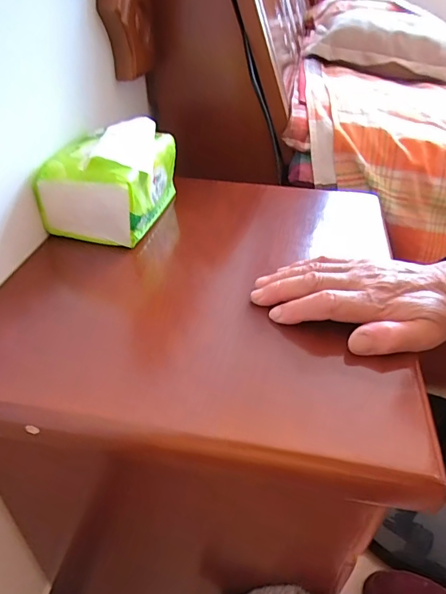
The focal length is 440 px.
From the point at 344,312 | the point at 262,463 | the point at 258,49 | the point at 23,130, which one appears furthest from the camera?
the point at 23,130

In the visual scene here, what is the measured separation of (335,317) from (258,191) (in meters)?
0.261

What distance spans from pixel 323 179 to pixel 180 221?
0.271m

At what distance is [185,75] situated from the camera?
0.752 m

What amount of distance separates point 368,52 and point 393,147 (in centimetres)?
49.4

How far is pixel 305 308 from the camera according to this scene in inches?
12.96

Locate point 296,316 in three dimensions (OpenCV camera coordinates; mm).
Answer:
(56, 15, 333)

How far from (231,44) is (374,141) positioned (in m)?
0.256

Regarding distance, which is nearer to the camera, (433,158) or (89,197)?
(89,197)

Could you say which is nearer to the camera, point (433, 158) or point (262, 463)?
point (262, 463)

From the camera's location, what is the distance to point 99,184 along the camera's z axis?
15.09 inches

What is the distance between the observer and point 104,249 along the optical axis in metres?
0.427

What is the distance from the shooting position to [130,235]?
16.11 inches

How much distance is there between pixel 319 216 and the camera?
0.486 metres

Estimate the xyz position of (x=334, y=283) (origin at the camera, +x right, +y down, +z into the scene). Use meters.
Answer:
(0.087, -0.011, 0.339)

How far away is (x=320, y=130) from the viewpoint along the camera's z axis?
24.97 inches

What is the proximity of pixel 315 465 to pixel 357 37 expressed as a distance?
41.90 inches

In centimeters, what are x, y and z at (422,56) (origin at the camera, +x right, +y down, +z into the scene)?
(46.2, -55.6, 100.7)

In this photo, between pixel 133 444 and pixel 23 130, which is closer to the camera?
pixel 133 444

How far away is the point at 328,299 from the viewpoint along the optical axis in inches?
12.73

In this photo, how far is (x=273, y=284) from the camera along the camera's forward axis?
1.163 ft

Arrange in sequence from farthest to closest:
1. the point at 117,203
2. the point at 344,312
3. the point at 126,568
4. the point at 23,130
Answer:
the point at 23,130 > the point at 126,568 > the point at 117,203 > the point at 344,312

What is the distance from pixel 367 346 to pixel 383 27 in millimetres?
1036
